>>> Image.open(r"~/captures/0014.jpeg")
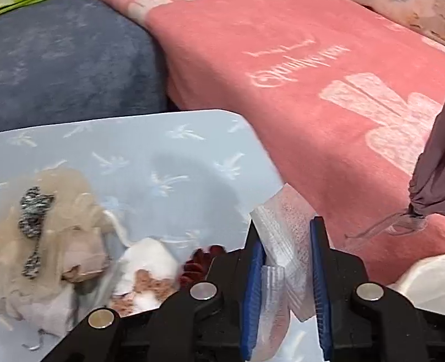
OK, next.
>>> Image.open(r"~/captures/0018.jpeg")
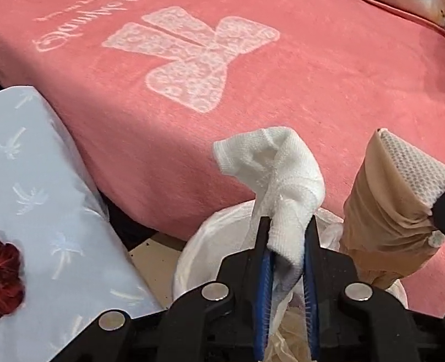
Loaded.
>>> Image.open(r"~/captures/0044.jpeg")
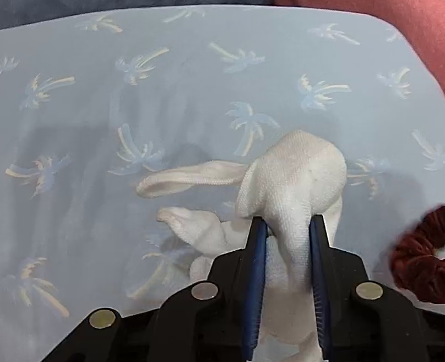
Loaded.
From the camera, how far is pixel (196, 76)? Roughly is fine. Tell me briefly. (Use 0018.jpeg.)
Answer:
The image puts pixel (196, 76) at a depth of 45 cm.
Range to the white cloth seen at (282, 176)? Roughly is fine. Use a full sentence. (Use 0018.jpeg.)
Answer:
The z-distance from the camera to the white cloth seen at (282, 176) is 13 cm.
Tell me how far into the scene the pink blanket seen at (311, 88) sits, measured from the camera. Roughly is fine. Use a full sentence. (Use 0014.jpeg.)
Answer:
Relative to the camera, the pink blanket seen at (311, 88) sits at a depth of 54 cm.
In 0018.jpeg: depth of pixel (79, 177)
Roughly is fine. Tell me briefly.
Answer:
The range from the camera to pixel (79, 177) is 39 cm.
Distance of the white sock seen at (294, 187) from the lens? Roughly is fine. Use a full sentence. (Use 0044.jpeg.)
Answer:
The white sock seen at (294, 187) lies at roughly 11 cm from the camera.
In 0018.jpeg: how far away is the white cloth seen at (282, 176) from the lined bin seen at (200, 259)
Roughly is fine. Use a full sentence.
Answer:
The distance separating the lined bin seen at (200, 259) and the white cloth seen at (282, 176) is roughly 24 cm.
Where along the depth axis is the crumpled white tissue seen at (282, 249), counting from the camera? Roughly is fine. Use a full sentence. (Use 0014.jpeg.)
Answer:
From where the picture was taken, the crumpled white tissue seen at (282, 249) is about 11 cm away.
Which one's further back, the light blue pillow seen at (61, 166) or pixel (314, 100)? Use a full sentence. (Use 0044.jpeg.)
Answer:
Measured from the camera, the farther of the light blue pillow seen at (61, 166) and pixel (314, 100) is pixel (314, 100).
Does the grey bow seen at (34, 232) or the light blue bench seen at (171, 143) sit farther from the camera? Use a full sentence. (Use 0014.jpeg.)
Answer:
Comparing the grey bow seen at (34, 232) with the light blue bench seen at (171, 143), the object at greater depth is the light blue bench.
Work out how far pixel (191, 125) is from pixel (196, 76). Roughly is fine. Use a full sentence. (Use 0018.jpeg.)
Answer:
Measured point to point, pixel (191, 125) and pixel (196, 76) are 9 cm apart.
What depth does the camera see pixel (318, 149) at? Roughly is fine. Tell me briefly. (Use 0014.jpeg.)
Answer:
The range from the camera to pixel (318, 149) is 49 cm.
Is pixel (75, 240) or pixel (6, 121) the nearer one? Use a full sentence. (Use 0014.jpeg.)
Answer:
Between pixel (75, 240) and pixel (6, 121), the lens is nearest to pixel (75, 240).
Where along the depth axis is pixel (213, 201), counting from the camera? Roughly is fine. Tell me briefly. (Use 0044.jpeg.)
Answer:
The image puts pixel (213, 201) at a depth of 23 cm.
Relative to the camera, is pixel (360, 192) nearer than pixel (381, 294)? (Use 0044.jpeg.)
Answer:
No.
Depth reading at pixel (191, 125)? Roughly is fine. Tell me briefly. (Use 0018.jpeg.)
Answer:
Pixel (191, 125) appears at a camera distance of 40 cm.
